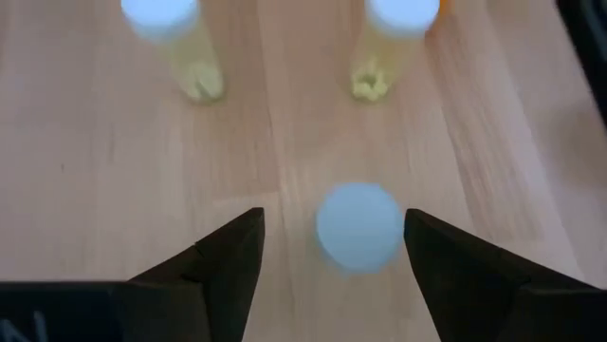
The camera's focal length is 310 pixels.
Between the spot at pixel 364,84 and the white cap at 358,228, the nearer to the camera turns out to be the white cap at 358,228.
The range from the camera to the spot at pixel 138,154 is 156 mm.
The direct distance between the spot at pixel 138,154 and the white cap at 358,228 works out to 123 mm.
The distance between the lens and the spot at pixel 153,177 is 153 mm.
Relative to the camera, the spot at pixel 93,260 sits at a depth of 141 mm.
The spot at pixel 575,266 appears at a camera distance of 153 mm.
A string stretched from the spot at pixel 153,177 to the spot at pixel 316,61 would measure 107 mm.
